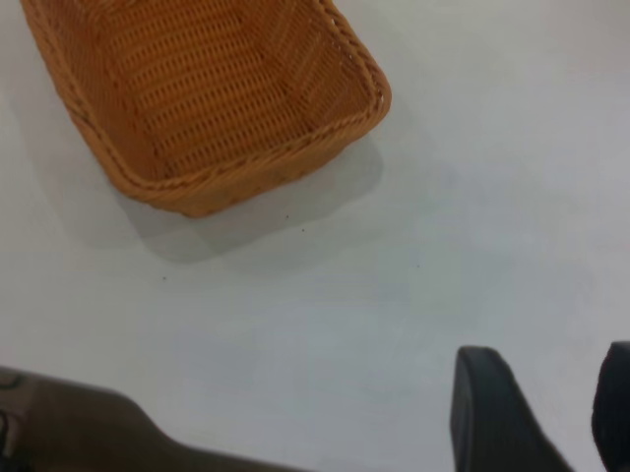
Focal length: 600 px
[request] Who's farther from the camera here, the spot at (301, 434) or the spot at (329, 213)?
[reply] The spot at (329, 213), by depth.
[request] depth of the spot at (272, 151)
[reply] About 0.383 m from the camera.
[request] Can you tell me whether the spot at (580, 455) or the spot at (221, 82) is closer to the camera?
[reply] Going with the spot at (580, 455).
[request] Tell me how far it is between the spot at (272, 151) and the spot at (329, 213).
[reply] They're about 0.102 m apart.
[request] At what distance from the camera does the spot at (158, 165) appear?
[reply] I'd estimate 0.467 m.
[request] From this vantage point, how far off is the spot at (116, 289)?
[reply] 0.434 m from the camera.
